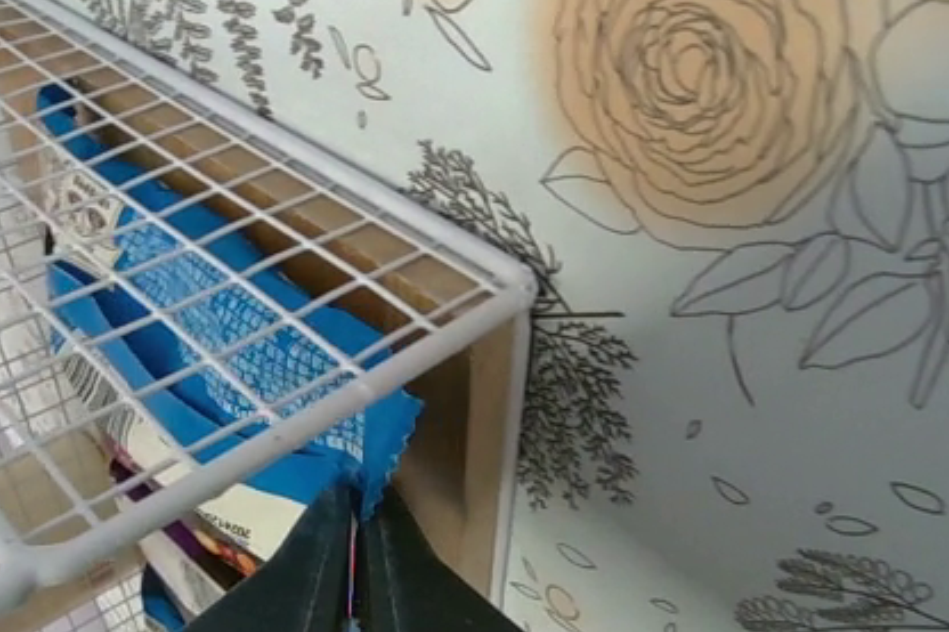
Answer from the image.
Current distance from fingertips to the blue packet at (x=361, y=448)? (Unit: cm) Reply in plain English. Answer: Straight-line range from the fingertips to the blue packet at (x=361, y=448): 1.3 centimeters.
